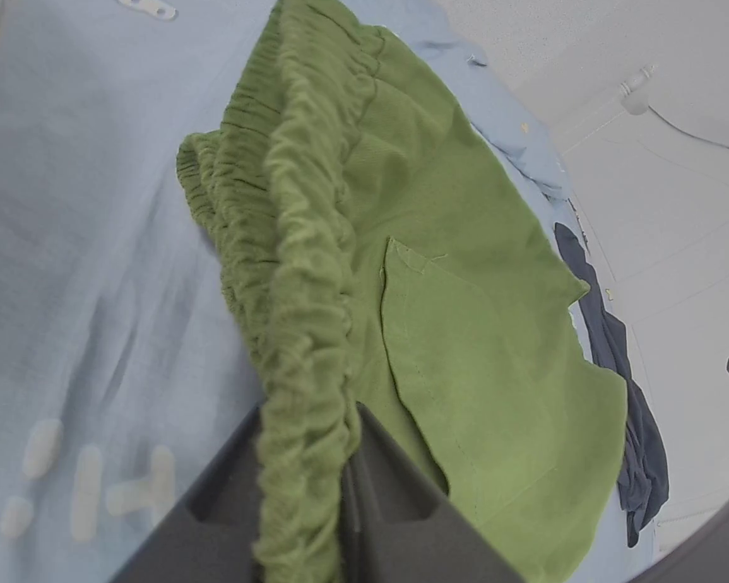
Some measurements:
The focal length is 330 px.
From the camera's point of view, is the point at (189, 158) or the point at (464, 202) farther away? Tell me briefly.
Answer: The point at (464, 202) is further.
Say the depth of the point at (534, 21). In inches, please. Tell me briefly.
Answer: I'd say 44.5in.
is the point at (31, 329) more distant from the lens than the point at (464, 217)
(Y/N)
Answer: N
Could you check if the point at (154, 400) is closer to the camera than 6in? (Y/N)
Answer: Y
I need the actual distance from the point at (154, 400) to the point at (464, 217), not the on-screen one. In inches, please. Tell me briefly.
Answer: I'd say 6.9in.
